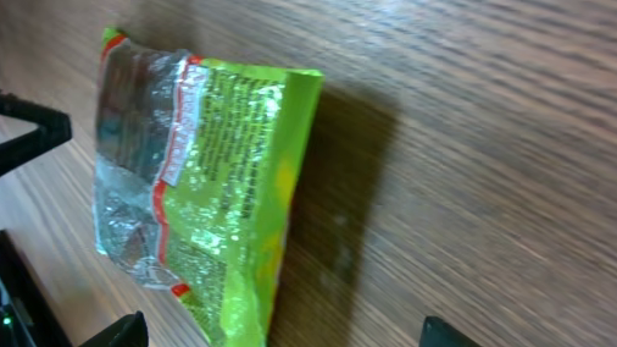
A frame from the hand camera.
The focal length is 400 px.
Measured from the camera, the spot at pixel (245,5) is 16.0 centimetres away.
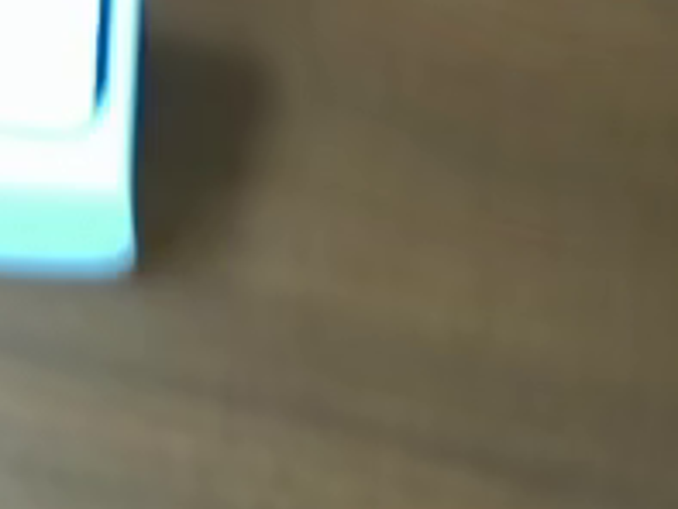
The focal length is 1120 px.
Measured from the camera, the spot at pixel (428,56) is 48.3 centimetres away.
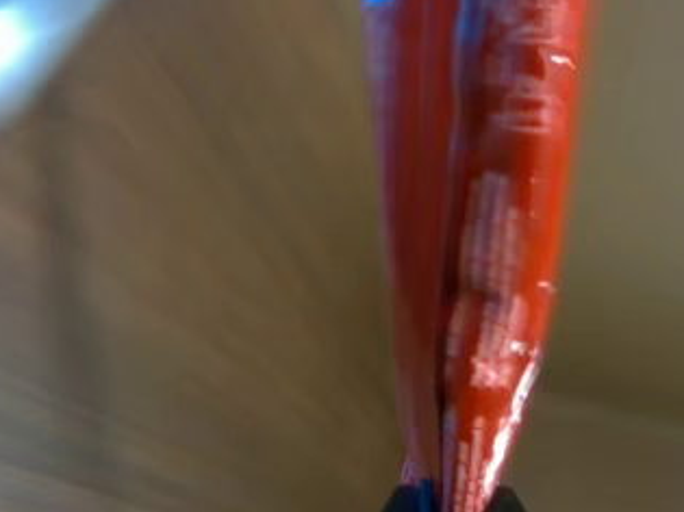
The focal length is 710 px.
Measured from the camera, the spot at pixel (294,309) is 37.1 centimetres away.
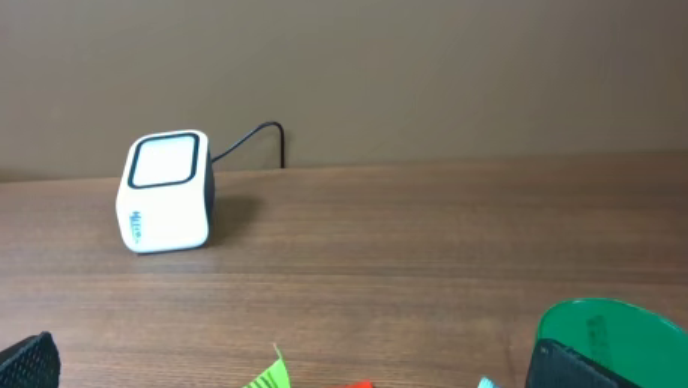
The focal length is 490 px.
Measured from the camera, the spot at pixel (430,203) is 53.1 centimetres away.
